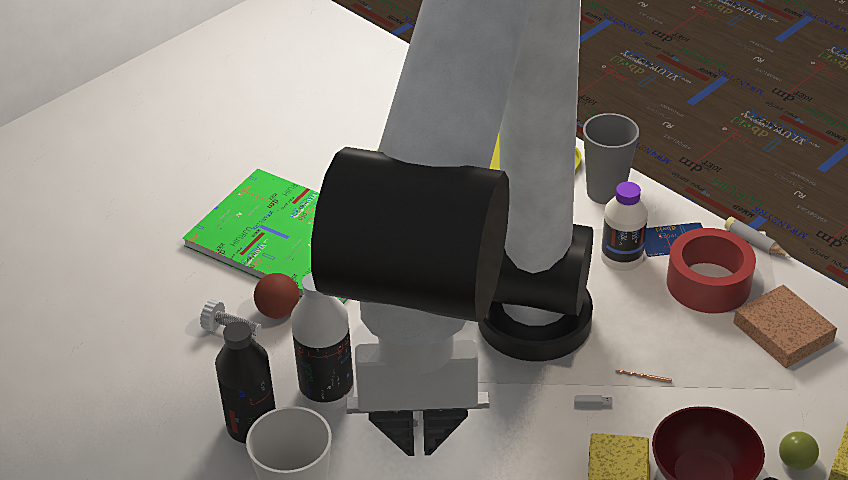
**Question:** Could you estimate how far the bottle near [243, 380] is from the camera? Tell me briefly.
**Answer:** Maybe 1.51 m.

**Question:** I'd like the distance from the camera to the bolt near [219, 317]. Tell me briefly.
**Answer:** Approximately 1.70 m.

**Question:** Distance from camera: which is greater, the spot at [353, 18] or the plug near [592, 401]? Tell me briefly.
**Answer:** the spot at [353, 18]

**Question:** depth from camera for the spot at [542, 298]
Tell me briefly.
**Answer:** Estimated at 1.61 m.

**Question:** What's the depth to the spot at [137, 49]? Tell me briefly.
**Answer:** Approximately 2.15 m.

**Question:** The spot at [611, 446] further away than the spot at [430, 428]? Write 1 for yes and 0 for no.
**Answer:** 1

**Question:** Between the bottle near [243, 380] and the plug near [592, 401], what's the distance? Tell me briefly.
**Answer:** Straight line: 0.40 m.

